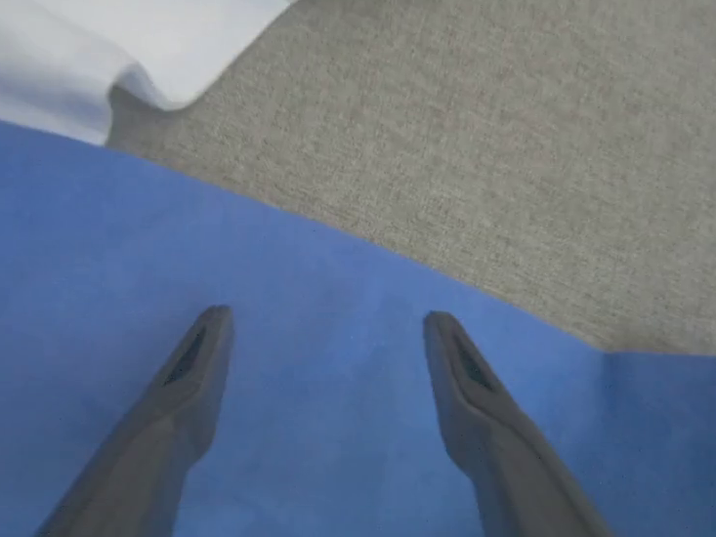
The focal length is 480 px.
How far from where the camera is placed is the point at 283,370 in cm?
11.8

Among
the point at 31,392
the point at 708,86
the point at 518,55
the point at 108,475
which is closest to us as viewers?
the point at 108,475

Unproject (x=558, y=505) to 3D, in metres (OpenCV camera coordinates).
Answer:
(0.027, 0.032, 0.068)

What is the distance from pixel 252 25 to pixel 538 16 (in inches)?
3.56

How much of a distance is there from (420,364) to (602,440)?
0.055 meters

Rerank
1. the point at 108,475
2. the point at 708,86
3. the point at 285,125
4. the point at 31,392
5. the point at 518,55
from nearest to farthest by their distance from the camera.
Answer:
1. the point at 108,475
2. the point at 31,392
3. the point at 285,125
4. the point at 518,55
5. the point at 708,86

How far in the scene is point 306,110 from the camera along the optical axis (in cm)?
12.7

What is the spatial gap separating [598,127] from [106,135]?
0.467ft

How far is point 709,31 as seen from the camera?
0.181 metres

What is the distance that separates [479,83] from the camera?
0.145 meters

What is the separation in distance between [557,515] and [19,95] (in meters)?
0.126

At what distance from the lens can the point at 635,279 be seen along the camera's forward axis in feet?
0.508

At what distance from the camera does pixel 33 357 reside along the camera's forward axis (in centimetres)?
9.9

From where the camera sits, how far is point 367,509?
0.125 meters

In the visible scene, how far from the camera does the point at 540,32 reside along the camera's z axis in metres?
0.155

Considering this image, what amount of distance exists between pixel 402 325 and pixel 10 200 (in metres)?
0.099

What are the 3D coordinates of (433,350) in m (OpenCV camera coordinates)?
(0.016, 0.017, 0.102)

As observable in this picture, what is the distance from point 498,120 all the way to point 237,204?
0.265ft

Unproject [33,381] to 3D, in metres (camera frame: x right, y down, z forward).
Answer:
(-0.071, 0.025, 0.098)

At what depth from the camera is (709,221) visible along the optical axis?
0.167 m

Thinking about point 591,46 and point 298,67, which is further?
point 591,46

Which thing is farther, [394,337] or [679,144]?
[679,144]

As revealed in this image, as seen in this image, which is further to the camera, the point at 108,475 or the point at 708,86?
the point at 708,86
